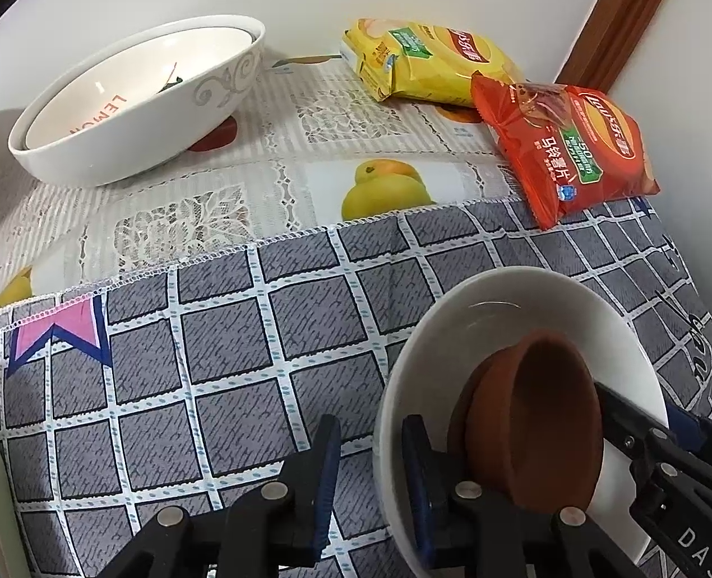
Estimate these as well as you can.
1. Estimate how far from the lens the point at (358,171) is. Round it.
Around 20 cm
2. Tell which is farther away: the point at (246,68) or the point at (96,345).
The point at (246,68)
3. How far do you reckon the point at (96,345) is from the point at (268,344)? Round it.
Around 9 cm
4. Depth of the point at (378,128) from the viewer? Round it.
Around 23 cm
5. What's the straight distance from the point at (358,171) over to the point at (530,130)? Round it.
Around 11 cm
